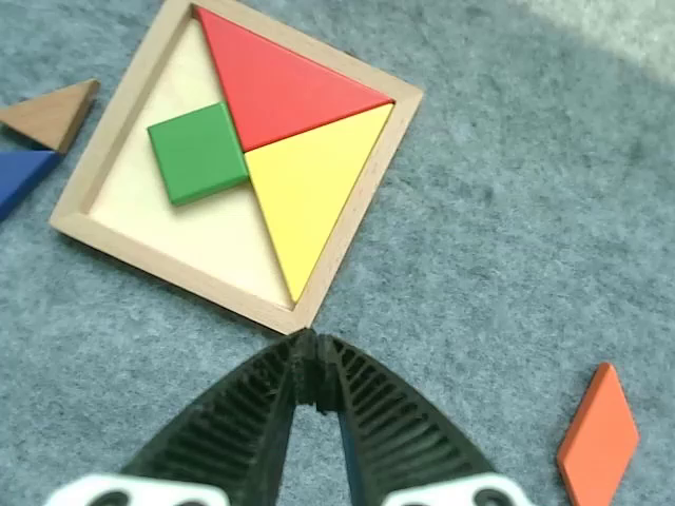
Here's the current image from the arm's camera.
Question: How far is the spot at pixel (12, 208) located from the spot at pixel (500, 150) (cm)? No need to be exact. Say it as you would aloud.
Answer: Twenty-two centimetres

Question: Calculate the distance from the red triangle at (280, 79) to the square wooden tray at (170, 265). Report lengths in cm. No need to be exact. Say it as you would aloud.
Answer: Nine centimetres

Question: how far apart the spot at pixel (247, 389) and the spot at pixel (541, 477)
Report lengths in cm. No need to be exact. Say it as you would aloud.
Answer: Seventeen centimetres

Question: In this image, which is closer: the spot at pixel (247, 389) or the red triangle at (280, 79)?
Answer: The spot at pixel (247, 389)

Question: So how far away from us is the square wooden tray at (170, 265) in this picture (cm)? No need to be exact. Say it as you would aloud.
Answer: Twenty centimetres

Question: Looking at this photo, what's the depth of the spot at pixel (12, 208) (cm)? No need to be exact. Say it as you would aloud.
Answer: Twenty-one centimetres

